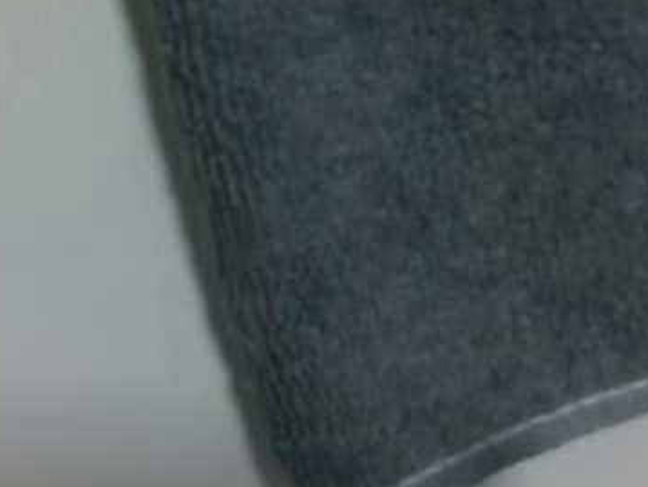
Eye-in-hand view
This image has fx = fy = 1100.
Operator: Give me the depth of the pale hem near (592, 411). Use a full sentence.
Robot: The camera is separated from the pale hem near (592, 411) by 16.8 centimetres.
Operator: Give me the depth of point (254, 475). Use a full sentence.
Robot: The camera is separated from point (254, 475) by 16.0 centimetres.
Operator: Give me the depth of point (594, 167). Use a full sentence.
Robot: The camera is separated from point (594, 167) by 15.7 centimetres.
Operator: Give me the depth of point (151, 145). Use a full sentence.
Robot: The camera is separated from point (151, 145) by 14.5 centimetres.
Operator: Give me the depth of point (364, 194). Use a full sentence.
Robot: The camera is separated from point (364, 194) by 14.9 centimetres.
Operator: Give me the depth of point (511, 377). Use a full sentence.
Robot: The camera is separated from point (511, 377) by 16.3 centimetres.
